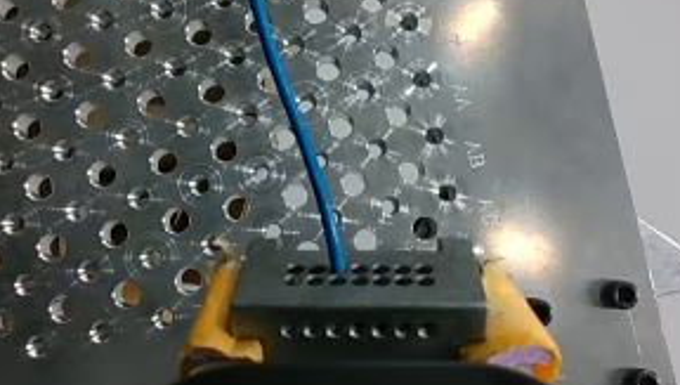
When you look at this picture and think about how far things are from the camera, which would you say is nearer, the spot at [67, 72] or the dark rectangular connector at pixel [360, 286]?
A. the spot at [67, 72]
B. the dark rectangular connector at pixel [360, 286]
B.
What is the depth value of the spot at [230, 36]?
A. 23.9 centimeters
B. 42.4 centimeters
A.
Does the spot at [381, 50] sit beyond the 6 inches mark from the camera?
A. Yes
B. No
A.
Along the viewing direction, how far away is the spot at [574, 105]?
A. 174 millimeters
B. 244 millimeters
B.
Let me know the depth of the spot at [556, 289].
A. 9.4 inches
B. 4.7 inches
A.
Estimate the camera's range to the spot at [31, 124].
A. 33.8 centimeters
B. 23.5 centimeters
B.
